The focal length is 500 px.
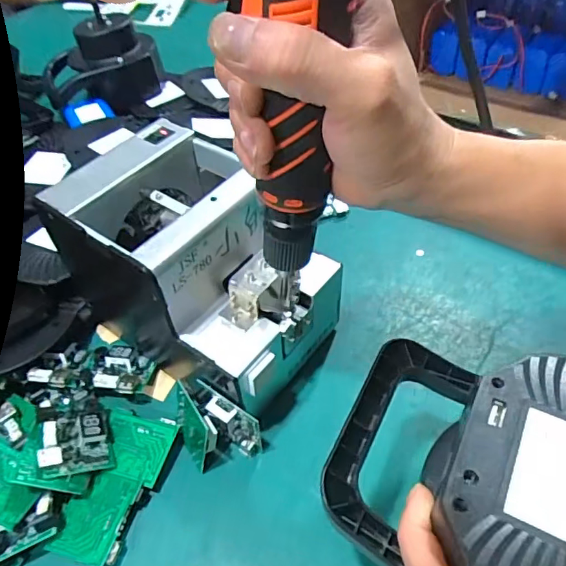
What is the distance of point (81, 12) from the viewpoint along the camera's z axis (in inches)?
39.53

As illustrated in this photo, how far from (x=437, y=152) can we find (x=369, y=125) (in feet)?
0.161

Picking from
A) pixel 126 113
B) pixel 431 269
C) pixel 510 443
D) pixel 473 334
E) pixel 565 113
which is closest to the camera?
pixel 510 443

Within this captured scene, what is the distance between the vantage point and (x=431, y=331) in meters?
0.428

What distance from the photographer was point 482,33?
66.6cm

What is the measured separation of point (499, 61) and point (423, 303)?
16.05 inches

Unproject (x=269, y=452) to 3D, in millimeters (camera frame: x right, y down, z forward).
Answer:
(-10, 124, 365)

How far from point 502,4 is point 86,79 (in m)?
0.572

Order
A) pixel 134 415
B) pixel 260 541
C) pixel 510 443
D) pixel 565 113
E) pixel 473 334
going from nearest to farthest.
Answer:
1. pixel 510 443
2. pixel 260 541
3. pixel 134 415
4. pixel 473 334
5. pixel 565 113

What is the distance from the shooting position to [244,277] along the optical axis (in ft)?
1.121

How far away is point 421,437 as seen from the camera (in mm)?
368

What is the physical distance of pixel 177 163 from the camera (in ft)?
1.305

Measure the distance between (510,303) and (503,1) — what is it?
0.468 meters

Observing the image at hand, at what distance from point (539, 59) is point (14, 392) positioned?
2.316 ft

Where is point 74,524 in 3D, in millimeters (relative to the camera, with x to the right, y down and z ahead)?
(-137, 160, 330)

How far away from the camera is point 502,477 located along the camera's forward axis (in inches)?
8.57

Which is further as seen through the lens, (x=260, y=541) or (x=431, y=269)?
(x=431, y=269)

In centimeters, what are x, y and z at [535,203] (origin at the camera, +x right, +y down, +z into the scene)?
(12.7, -4.0, 25.1)

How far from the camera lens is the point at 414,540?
22.3 centimetres

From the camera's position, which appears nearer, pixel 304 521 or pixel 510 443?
pixel 510 443

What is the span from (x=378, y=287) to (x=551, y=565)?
0.294 metres

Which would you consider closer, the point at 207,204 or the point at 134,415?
the point at 207,204

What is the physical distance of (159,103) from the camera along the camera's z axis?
73.0cm
